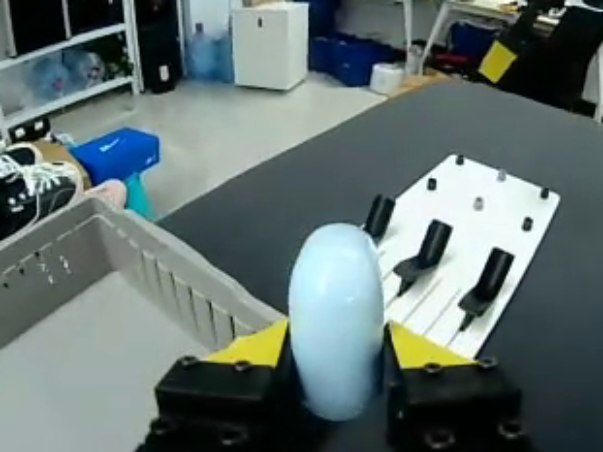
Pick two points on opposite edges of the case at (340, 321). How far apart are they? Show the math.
Actual span: about 2.3 cm
Edges: (290, 324), (385, 320)
Apparent span = sqrt((385 - 290)^2 + (324 - 320)^2) = 95 px
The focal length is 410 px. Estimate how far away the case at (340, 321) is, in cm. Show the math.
Distance from the camera = focal length * actual span / apparent span = 410 * 2.3 / 95 = 9.9 cm
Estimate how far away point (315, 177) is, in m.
0.498
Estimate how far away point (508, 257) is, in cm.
31.2
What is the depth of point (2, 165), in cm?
51.0
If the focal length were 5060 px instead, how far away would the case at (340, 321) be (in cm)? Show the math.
Distance from the camera = focal length * actual span / apparent span = 5060 * 2.3 / 95 = 122.5 cm
